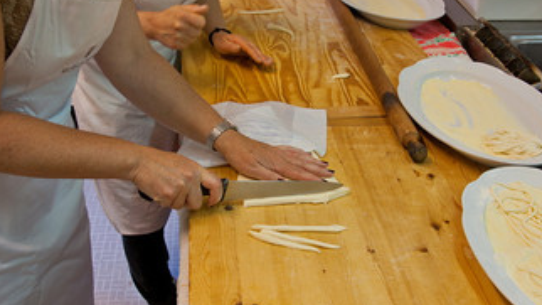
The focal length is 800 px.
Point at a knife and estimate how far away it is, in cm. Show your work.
Pixel: (266, 189)
Edge pixels: (140, 194), (340, 186)
Size in the image = √((340 − 140)² + (194 − 186)²) = 200 px
Physical size ≈ 31.6 cm
Depth = focal length × physical size / size in the image = 800 × 31.6 / 200 = 126.4 cm
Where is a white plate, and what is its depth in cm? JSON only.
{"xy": [505, 95], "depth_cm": 151.7}
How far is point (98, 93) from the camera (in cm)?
171.5
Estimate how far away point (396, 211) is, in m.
1.241
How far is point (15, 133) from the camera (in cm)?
110.6
